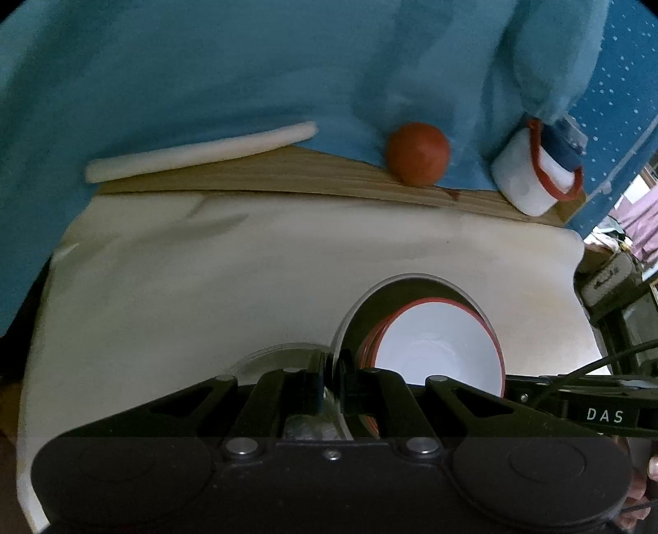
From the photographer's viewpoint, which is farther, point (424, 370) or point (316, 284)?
point (316, 284)

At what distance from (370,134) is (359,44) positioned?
107 mm

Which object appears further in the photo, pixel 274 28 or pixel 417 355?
pixel 274 28

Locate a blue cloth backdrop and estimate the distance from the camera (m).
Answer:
(206, 82), 0.211 m

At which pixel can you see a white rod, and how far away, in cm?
(198,150), 23.4 cm

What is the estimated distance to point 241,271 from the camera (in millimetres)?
277

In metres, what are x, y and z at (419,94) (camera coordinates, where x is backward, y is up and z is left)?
(-0.268, 0.193, -0.093)

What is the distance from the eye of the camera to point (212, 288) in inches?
10.22

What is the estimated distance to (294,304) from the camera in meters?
0.28

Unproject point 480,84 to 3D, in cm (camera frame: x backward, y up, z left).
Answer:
(-25.0, 20.9, -16.0)

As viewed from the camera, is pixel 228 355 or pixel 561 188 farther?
pixel 561 188

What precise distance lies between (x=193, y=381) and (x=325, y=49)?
1.012 feet

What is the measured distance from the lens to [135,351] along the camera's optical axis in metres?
0.21

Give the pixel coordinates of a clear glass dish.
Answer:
(276, 355)

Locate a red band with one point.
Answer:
(536, 152)

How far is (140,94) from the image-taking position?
0.599 ft

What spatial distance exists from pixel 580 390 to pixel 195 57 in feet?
1.28

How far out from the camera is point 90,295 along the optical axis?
0.21 m

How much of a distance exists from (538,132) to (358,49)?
250 millimetres

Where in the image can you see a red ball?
(418, 154)

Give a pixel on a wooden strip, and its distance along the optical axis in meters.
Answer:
(288, 177), 0.277 meters

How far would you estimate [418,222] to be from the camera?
0.38 metres

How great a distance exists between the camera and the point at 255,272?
28.1 cm
